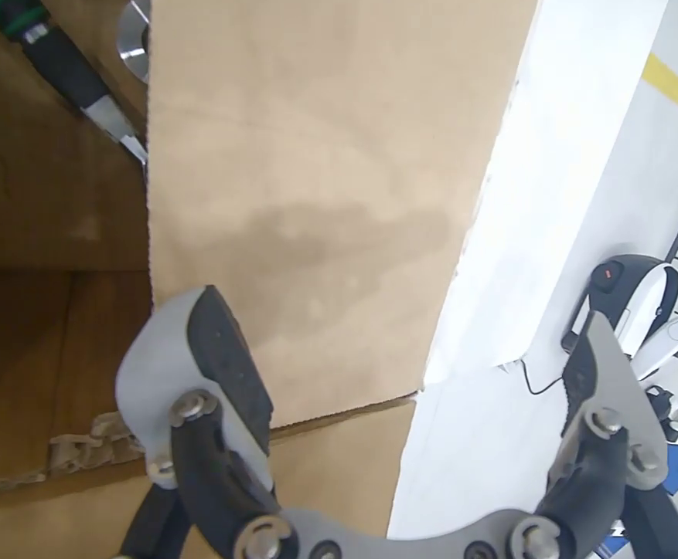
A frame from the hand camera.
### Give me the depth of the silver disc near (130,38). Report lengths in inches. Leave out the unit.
6.9

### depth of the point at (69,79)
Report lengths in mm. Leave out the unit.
198

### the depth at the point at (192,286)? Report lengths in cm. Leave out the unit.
11.9

